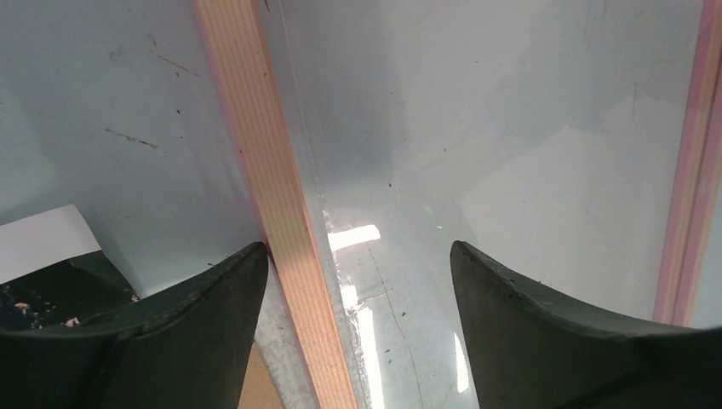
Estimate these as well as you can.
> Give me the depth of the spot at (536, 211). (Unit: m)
About 0.221m from the camera.
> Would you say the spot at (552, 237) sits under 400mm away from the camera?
yes
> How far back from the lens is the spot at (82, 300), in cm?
Close to 12.5cm.
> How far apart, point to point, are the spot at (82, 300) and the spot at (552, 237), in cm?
Estimated: 24.5cm.
